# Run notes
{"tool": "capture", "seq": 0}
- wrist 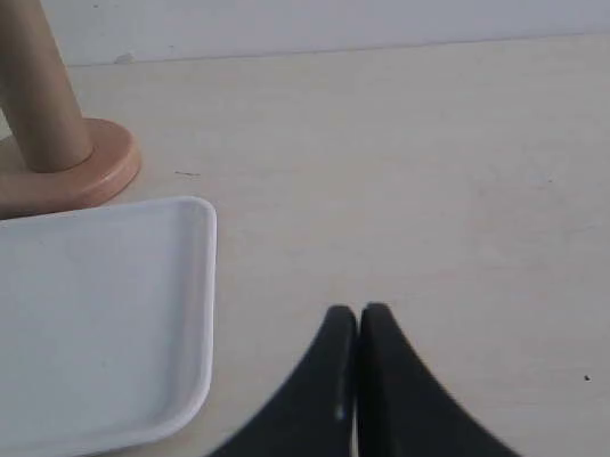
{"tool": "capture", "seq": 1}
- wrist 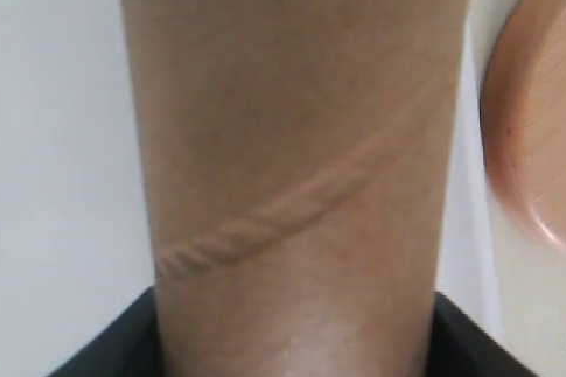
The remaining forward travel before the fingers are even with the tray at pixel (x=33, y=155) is 7 cm.
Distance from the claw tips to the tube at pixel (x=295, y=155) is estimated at 6 cm.
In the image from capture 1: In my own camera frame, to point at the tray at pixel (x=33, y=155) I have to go up.
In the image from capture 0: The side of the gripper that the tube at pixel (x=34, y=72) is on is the left.
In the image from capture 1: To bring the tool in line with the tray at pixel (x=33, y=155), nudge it left.
